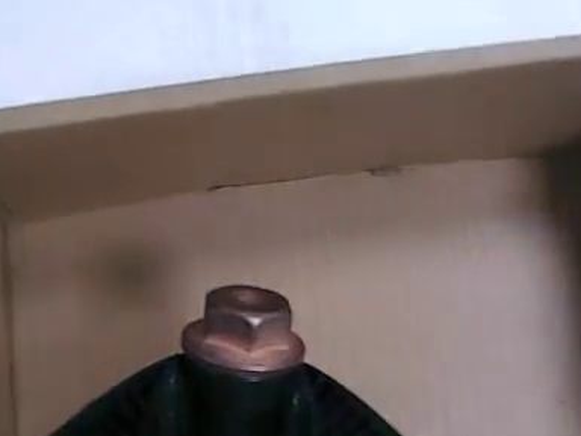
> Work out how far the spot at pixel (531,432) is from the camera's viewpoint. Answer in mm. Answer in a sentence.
The camera sees the spot at pixel (531,432) at a depth of 157 mm.
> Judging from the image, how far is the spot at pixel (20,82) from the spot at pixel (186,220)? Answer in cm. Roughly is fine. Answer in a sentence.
The direct distance between the spot at pixel (20,82) and the spot at pixel (186,220) works out to 6 cm.
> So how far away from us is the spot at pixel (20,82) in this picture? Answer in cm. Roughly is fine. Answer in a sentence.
The range from the camera to the spot at pixel (20,82) is 17 cm.
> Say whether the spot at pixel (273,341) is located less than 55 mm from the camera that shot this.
no
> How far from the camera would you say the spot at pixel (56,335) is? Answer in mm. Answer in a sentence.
The distance from the camera to the spot at pixel (56,335) is 158 mm.
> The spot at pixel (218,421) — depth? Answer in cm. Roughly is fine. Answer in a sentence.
The z-distance from the camera to the spot at pixel (218,421) is 11 cm.
